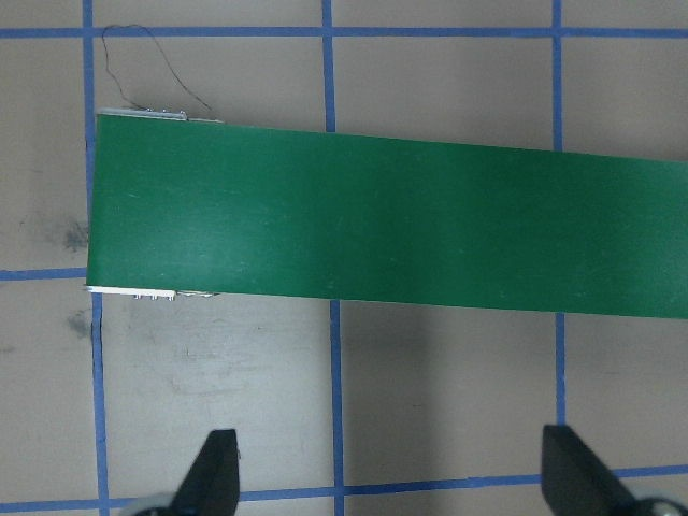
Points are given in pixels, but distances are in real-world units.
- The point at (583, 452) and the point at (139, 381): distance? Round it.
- 0.48 m
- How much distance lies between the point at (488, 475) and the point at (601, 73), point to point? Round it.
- 0.45 m
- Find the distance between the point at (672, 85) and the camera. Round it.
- 0.54 m
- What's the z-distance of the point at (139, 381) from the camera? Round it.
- 0.51 m
